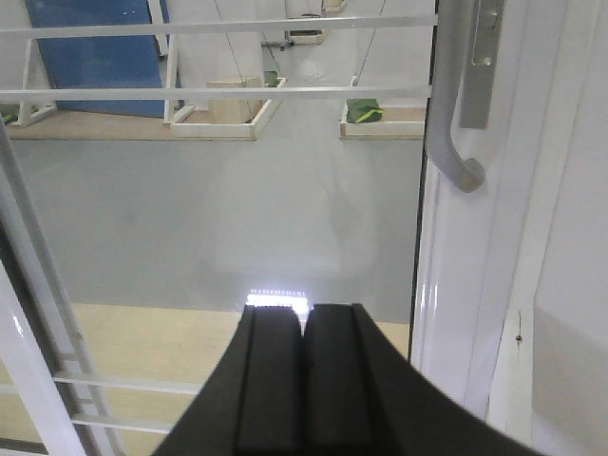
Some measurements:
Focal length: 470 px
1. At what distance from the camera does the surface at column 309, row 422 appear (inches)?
That's 3.0 inches.
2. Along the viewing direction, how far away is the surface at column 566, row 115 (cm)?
The depth is 46.0 centimeters.
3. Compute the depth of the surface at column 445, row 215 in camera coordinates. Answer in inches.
Roughly 20.7 inches from the viewpoint.
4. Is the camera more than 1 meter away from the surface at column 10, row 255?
no
